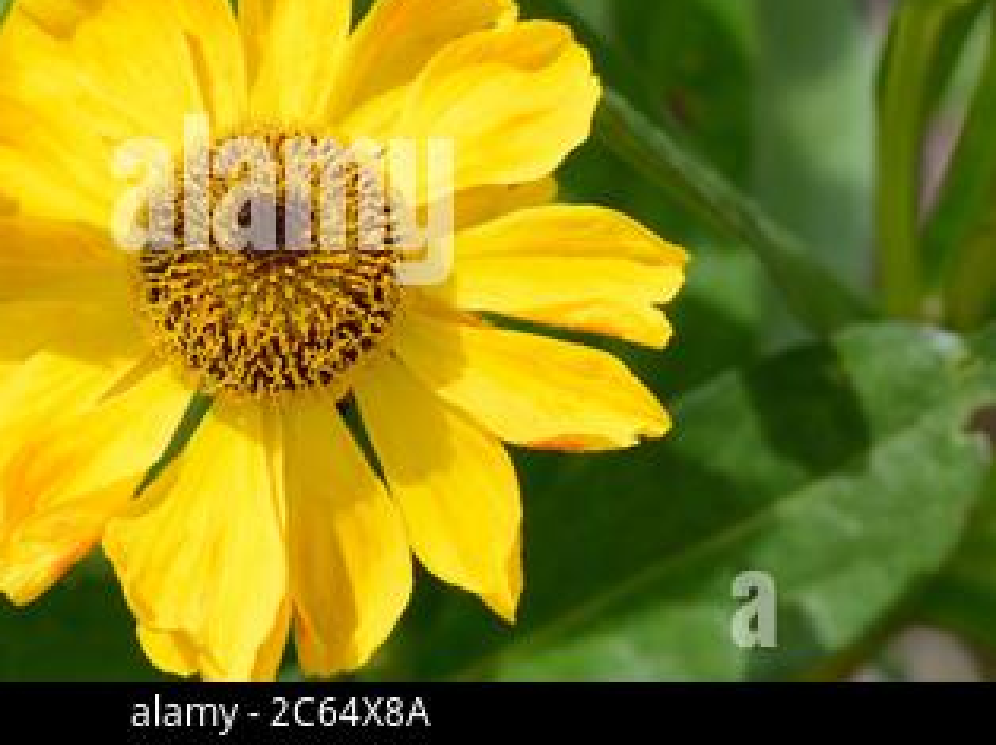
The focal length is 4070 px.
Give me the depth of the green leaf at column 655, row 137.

0.344 m

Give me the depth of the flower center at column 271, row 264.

0.327 m

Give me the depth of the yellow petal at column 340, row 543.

0.326 m

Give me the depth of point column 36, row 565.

0.313 m

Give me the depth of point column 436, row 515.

0.326 m

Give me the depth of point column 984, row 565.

0.383 m

